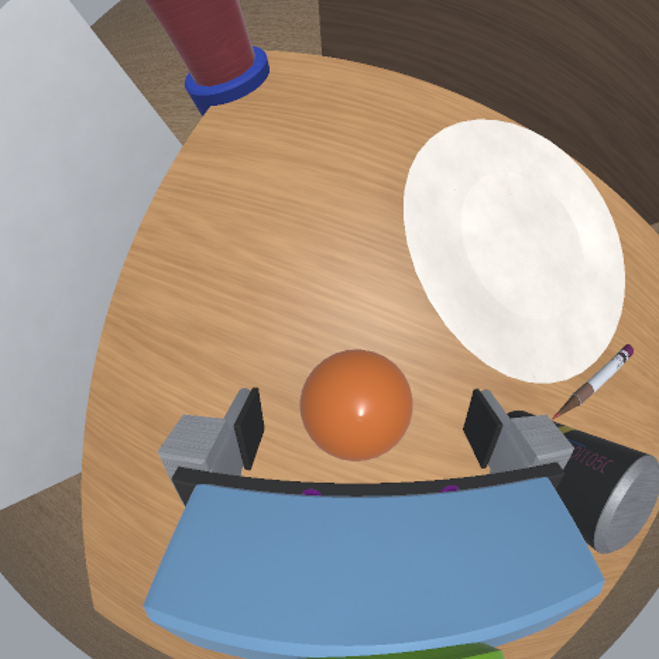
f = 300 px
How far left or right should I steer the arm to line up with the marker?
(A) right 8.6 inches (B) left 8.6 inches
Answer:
A
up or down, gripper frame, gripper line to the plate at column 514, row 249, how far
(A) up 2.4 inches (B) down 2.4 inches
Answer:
A
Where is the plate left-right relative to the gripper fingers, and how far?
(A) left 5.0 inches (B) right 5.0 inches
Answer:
B
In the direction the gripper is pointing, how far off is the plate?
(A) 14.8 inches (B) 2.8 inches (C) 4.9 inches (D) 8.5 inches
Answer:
C
